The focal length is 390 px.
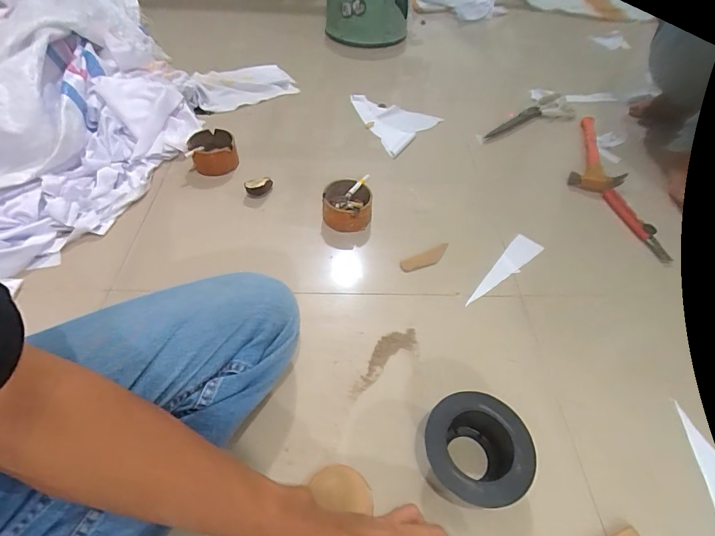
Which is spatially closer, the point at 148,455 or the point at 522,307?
the point at 148,455

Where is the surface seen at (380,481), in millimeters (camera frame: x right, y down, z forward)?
(25, 229, 419)

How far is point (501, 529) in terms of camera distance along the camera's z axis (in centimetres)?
39.8

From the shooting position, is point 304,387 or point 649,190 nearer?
point 304,387

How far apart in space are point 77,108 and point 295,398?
64.6 centimetres

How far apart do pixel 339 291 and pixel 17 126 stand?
0.56 m

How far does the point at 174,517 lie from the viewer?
293mm

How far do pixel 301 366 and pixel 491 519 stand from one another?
10.54 inches

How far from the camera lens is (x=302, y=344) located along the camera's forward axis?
52.4 centimetres

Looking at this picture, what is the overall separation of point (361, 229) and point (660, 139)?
787 millimetres

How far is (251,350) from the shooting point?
392 mm

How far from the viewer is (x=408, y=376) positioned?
1.630 feet

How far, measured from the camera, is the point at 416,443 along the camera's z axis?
44.5 centimetres

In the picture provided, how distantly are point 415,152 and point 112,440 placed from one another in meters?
0.73

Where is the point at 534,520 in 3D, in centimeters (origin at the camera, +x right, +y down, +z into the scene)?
(18.3, 26.1, 40.4)

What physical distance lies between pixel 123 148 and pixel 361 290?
54.1 cm

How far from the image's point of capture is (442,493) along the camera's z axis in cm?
41.4

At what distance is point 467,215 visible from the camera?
707 millimetres

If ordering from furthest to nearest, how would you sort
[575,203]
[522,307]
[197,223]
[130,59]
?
[130,59] > [575,203] > [197,223] > [522,307]

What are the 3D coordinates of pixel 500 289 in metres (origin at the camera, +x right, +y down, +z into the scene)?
(0.217, 0.033, 0.597)

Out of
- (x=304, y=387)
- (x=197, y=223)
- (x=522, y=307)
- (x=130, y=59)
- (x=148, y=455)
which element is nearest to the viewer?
(x=148, y=455)

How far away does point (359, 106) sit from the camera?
95.0cm

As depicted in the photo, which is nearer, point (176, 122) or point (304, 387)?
point (304, 387)
